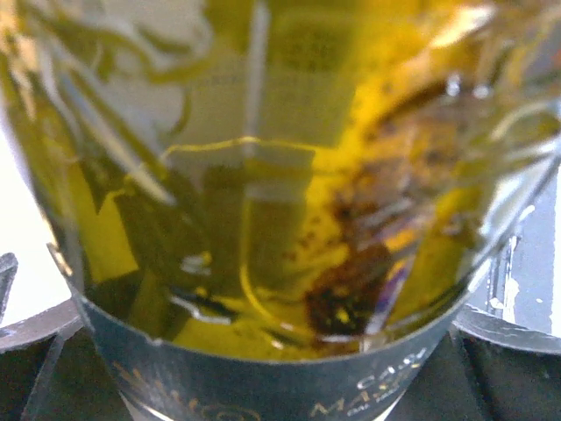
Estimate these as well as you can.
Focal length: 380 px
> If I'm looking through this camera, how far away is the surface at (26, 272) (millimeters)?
424 mm, roughly.
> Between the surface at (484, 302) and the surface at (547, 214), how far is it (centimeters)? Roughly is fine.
I get 14 cm.
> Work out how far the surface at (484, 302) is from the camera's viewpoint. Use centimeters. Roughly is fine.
Roughly 44 cm.
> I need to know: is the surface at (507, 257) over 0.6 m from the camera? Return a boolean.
false
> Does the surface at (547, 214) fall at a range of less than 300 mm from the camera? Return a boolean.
false
